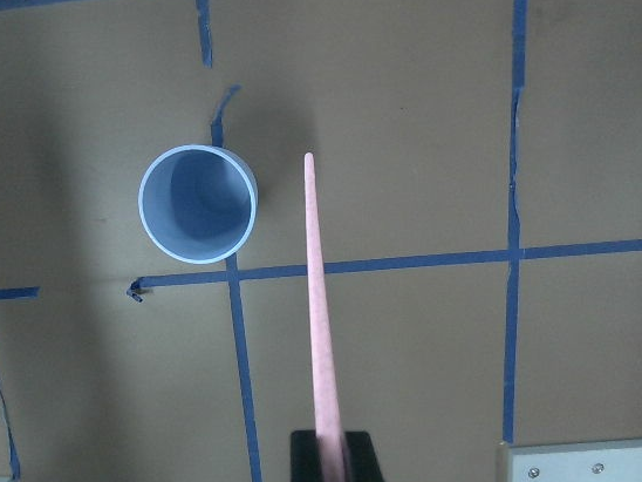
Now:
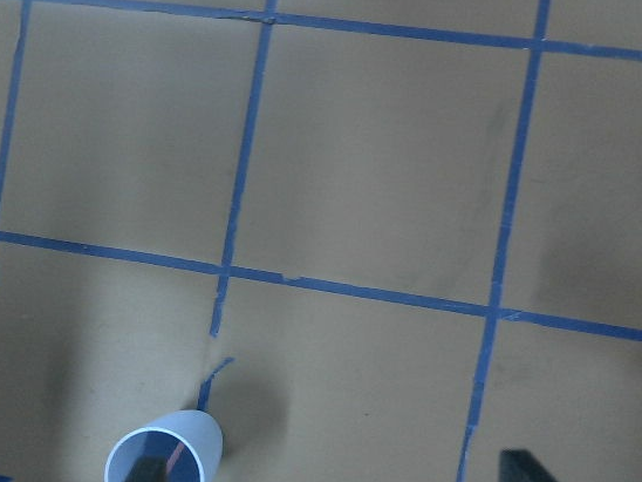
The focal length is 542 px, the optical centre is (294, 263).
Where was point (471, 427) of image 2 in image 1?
[518, 89]
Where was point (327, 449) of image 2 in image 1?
[366, 159]
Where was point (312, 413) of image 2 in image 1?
[341, 123]
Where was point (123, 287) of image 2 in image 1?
[87, 36]
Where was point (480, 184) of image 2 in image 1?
out of view
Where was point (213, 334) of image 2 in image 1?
[208, 63]
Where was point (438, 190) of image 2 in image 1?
out of view
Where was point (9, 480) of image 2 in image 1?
[36, 289]
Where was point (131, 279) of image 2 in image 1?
[93, 23]
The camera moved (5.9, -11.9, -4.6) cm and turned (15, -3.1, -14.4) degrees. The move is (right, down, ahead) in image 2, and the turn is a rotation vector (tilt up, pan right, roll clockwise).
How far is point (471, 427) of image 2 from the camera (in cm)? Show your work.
In image 1: (518, 89)
Lens distortion: small
Corrected for the turn = (518, 89) rotated by (-15, 3.1, 14.4) degrees = (563, 296)
Disparity in y = 296 − 427 = -131 px
Pixels from centre = 296 − 263 = 33 px
Depth = (focal length × move down − pixels from centre × move ahead) / disparity = (542 × (-11.9) − 33 × (-4.6)) / (-131) = (-6449.8 − (-151.8)) / (-131) = -6298 / (-131) = 48.1 cm
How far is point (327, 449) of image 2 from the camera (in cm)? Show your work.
In image 1: (366, 159)
Lens distortion: small
Corrected for the turn = (366, 159) rotated by (-15, 3.1, 14.4) degrees = (401, 325)
Disparity in y = 325 − 449 = -124 px
Pixels from centre = 325 − 263 = 62 px
Depth = (focal length × move down − pixels from centre × move ahead) / disparity = (542 × (-11.9) − 62 × (-4.6)) / (-124) = (-6449.8 − (-285.2)) / (-124) = -6164.6 / (-124) = 49.7 cm
